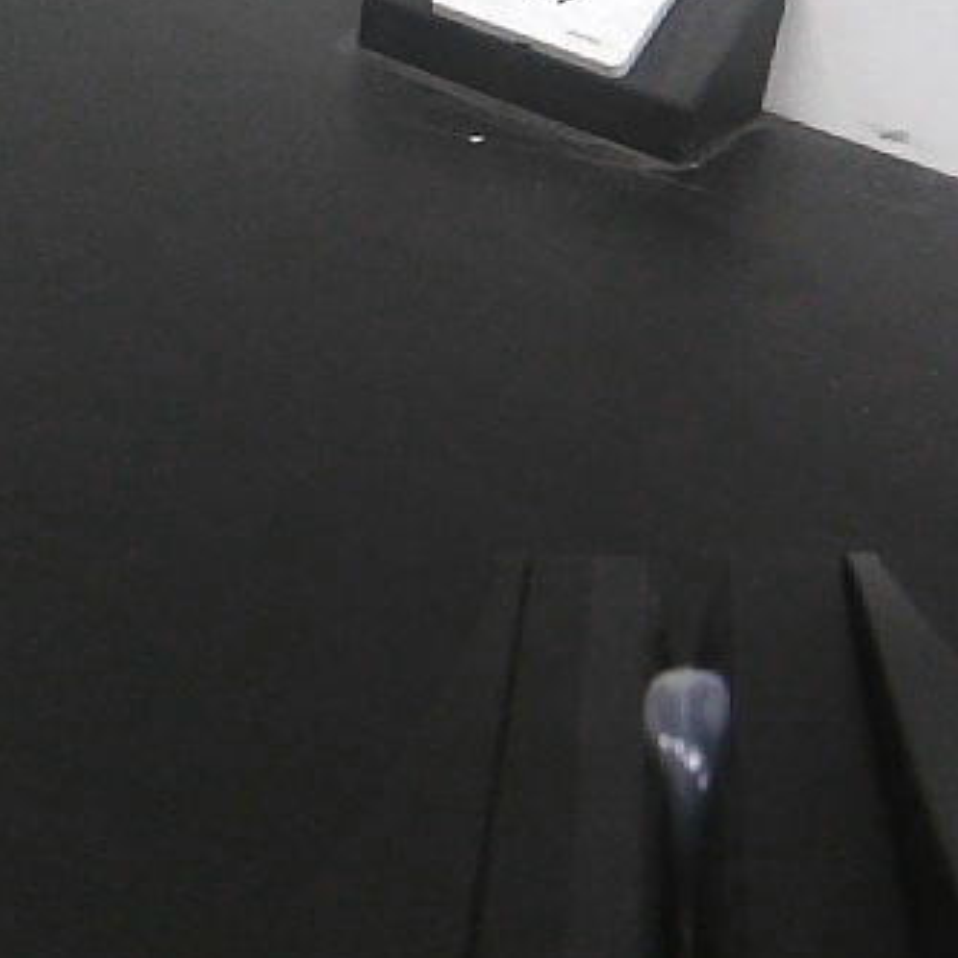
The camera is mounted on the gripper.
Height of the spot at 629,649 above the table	0.141 m.
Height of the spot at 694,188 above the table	0.000 m.
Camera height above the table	0.209 m.
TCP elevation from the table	0.128 m.
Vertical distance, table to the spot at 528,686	0.140 m.
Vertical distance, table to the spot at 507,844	0.141 m.
